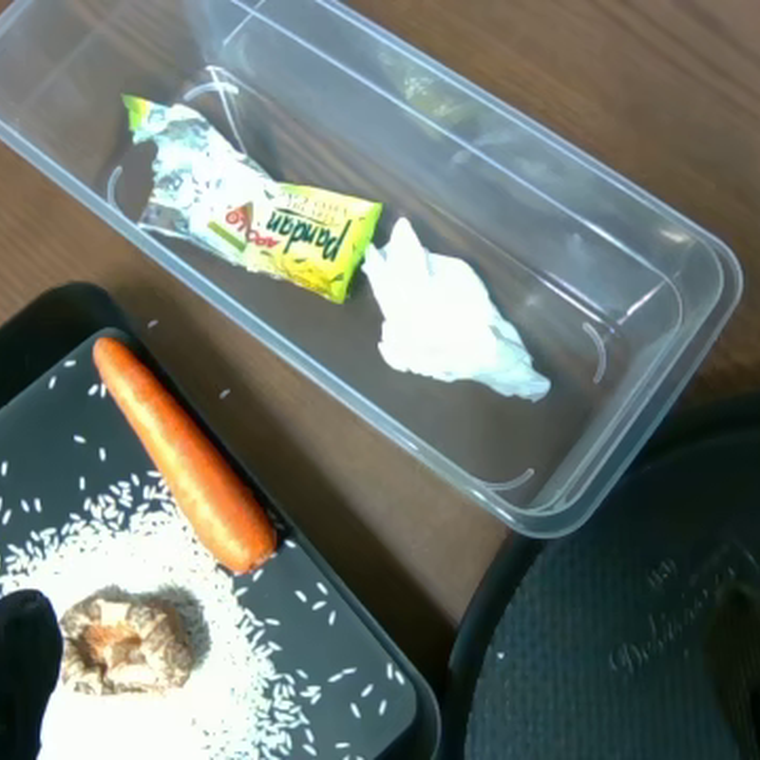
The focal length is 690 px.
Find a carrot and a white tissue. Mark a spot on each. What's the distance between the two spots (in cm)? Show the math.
Carrot: pixel (212, 495), depth ≈ 31.1 cm
White tissue: pixel (450, 340), depth ≈ 31.4 cm
Gap across the image ≈ 12.9 cm
Depth gap = 31.4 - 31.1 = 0.3 cm
Straight-line distance = sqrt(gap across the image^2 + depth gap^2) = sqrt(12.9^2 + 0.3^2) = 12.9 cm
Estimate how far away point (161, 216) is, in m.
0.36
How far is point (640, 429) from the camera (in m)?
0.25
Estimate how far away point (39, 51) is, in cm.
31.4
